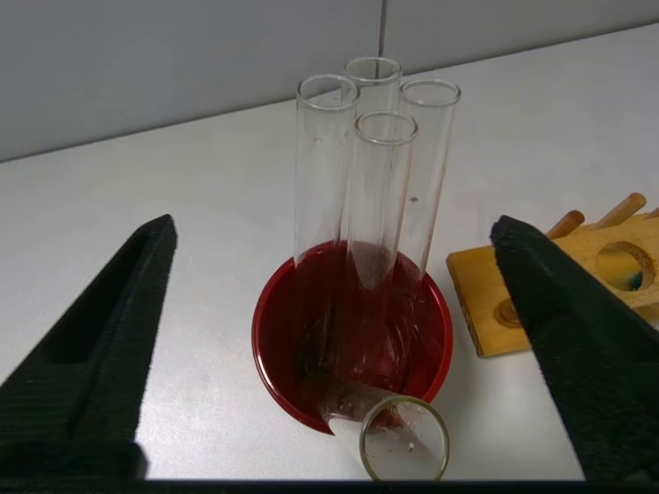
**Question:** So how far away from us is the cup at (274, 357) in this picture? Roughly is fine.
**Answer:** Approx. 0.20 m

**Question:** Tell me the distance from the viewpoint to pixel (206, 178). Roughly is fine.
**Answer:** Approx. 0.32 m

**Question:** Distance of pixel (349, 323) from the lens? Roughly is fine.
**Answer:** Approx. 0.20 m

